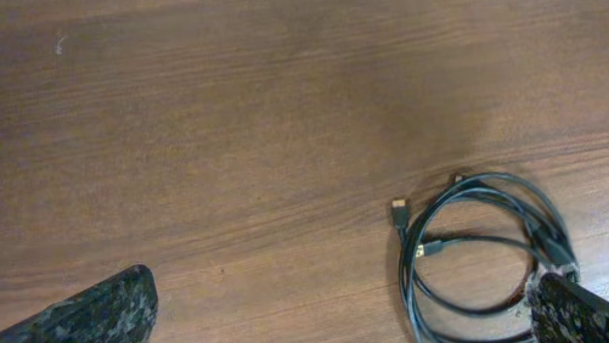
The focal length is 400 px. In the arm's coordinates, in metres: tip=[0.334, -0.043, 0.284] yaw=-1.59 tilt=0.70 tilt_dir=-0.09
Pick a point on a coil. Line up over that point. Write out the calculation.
Coil: pixel (407, 279)
Spot straight below the gripper: (331, 261)
Error right in the picture ≈ 0.071 m
Error up in the picture ≈ -0.016 m
Picture right, in the arm's axes = (cos(yaw), sin(yaw)) = (cos(-1.59), sin(-1.59)) = (-0.019, -1.000)
Picture up, in the arm's axes = (-sin(yaw), cos(yaw)) = (1.000, -0.019)
Move = error right · picture right + error up · picture up = 0.071 · (-0.019, -1.000) + (-0.016) · (1.000, -0.019) = (-0.017, -0.071) m
Target = tip + move = (0.334, -0.043) + (-0.017, -0.071) = (0.317, -0.114) m
Distance to move = √((-0.017)² + (-0.071)²) = 0.073 m
Lined up already (within 0.02 m)? 0.073 ≥ 0.02, so no
